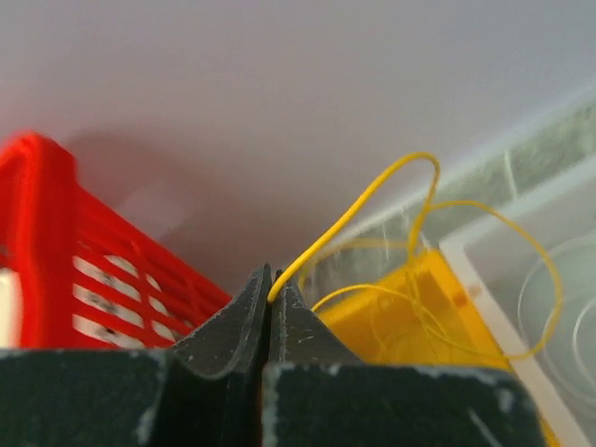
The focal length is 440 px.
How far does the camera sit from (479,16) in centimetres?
24.4

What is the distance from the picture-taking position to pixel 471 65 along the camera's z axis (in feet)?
0.893

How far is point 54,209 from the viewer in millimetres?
190

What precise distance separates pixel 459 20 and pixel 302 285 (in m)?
0.238

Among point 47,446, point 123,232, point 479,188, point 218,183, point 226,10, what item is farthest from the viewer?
point 479,188

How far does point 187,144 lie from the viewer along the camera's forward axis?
265mm

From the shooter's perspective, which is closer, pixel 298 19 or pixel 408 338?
pixel 298 19

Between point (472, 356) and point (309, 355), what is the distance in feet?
0.819

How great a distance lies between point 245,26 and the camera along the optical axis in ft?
0.698

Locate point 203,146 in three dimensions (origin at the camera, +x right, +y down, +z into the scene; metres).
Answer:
(-0.059, -0.048, 0.270)

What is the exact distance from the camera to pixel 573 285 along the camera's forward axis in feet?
0.908

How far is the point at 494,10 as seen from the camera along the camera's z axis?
243 millimetres

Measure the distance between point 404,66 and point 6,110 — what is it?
0.217m

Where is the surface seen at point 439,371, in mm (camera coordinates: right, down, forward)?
(11, 11, 33)

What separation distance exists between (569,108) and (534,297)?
152 mm

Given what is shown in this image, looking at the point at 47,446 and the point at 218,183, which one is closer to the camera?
the point at 47,446

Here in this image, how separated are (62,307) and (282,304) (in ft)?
0.340

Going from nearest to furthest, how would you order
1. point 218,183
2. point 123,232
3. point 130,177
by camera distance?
1. point 123,232
2. point 130,177
3. point 218,183

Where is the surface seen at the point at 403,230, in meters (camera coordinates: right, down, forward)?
(0.087, 0.005, 0.359)

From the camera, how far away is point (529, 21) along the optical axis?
256mm

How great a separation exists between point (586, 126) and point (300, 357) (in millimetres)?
335

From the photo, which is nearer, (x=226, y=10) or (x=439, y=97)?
(x=226, y=10)

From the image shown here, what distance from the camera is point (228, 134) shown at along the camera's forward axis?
0.877ft
